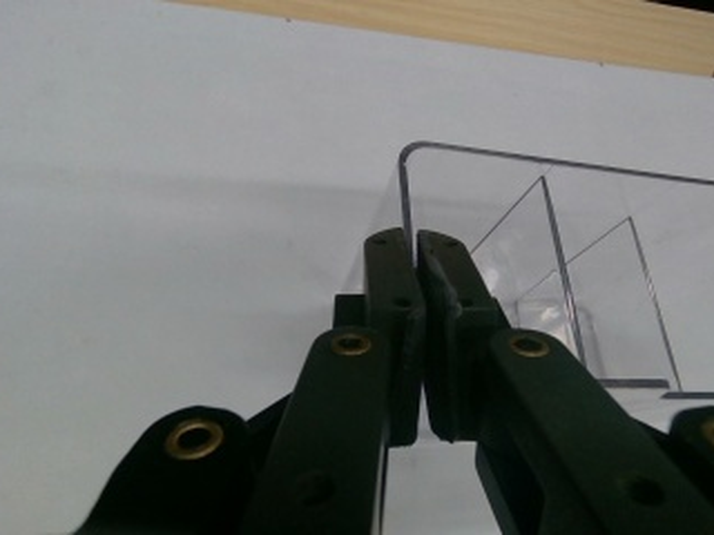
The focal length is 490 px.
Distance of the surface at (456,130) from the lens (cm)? About 25.9 centimetres
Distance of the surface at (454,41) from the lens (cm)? About 31.1 centimetres
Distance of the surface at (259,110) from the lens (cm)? About 24.0 centimetres
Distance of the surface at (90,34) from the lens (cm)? About 23.7 centimetres
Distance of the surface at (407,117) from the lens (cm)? About 25.6 centimetres
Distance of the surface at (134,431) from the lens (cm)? About 17.8 centimetres
